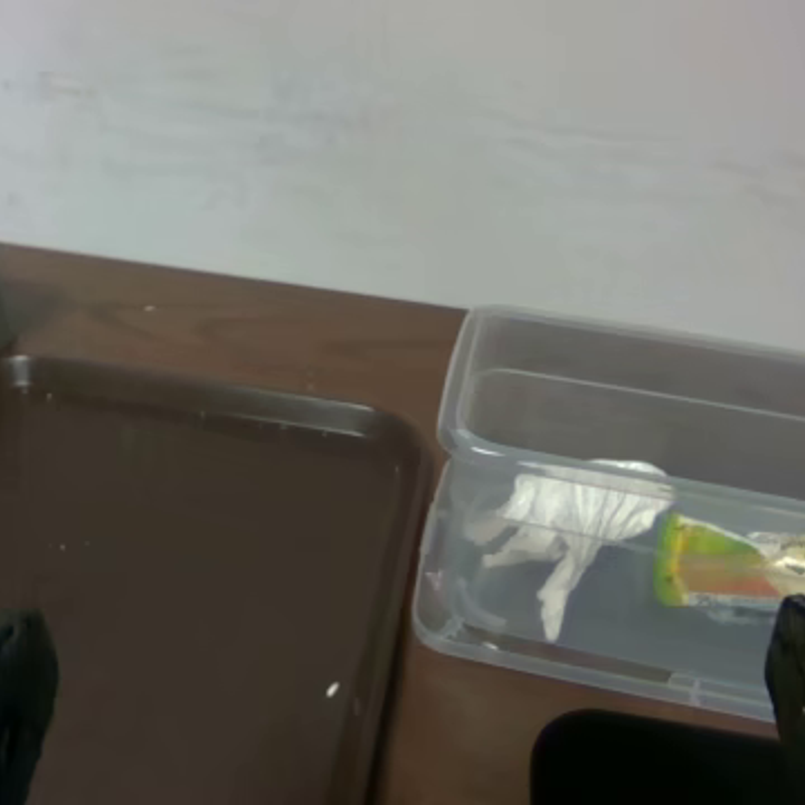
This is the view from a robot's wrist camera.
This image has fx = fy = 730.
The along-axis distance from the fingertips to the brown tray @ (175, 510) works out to 23.6 cm.
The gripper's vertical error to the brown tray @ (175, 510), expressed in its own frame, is 13.2 cm down.
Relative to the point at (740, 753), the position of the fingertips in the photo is higher.
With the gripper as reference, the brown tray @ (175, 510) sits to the left.
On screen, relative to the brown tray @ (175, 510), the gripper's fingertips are lower.
